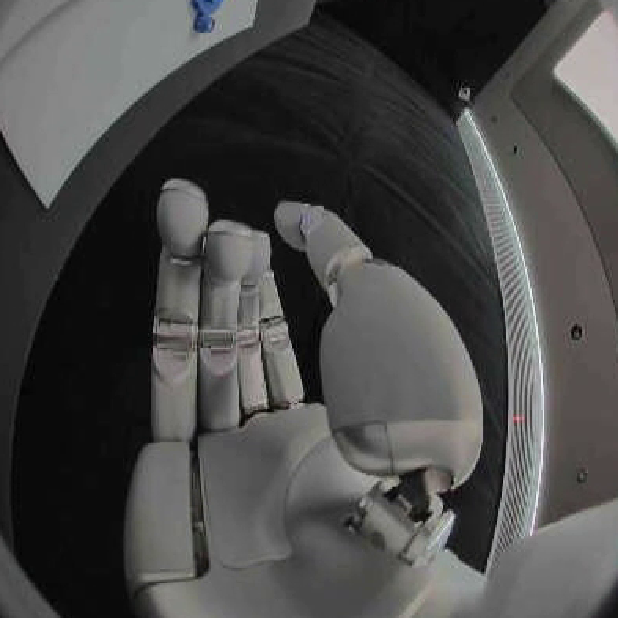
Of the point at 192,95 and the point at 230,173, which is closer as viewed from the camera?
the point at 192,95

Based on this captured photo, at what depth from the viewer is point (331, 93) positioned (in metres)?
1.10

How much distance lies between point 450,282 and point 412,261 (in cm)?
31.2

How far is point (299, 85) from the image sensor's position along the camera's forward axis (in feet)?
3.28

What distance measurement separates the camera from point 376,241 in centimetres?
88.3

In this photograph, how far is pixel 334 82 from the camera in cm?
115.7

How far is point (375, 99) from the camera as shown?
130.7 cm

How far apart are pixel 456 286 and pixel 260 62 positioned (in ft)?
5.38

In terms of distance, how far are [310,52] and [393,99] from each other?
2.754ft

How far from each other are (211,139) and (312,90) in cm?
75.1

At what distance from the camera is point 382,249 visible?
2.908 feet

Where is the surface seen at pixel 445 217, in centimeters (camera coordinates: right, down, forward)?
(93.7, -47.7, 121.0)

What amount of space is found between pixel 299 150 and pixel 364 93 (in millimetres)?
986

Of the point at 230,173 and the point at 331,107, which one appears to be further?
the point at 331,107

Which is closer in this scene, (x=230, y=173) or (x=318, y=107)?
(x=230, y=173)

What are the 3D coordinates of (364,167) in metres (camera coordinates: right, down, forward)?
(0.295, -0.593, 0.992)

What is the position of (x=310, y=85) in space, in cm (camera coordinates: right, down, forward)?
(1.5, -113.0, 104.1)

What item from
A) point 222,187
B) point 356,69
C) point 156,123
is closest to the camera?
point 156,123

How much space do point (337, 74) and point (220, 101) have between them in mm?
1014

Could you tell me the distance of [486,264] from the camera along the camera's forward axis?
133.3cm

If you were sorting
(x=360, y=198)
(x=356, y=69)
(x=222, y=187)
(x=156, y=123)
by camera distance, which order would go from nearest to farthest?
(x=156, y=123), (x=222, y=187), (x=360, y=198), (x=356, y=69)

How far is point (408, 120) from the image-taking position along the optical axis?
144.9 centimetres

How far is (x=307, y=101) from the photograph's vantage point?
98.4 cm
